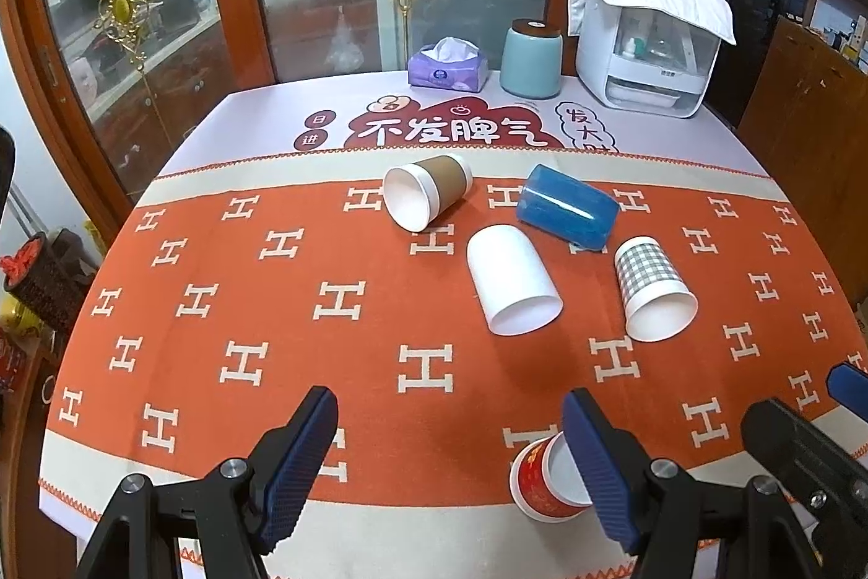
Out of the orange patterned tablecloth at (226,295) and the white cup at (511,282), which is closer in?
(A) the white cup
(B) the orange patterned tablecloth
A

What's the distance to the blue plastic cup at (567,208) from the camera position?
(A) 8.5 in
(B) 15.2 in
B

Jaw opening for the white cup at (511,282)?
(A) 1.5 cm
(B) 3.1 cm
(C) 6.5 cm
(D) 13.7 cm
C

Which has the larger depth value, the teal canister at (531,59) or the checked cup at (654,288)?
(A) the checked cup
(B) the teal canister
B

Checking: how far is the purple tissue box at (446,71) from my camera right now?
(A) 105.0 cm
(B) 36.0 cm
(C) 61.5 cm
C

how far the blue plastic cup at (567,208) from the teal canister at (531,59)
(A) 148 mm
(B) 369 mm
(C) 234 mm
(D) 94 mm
B

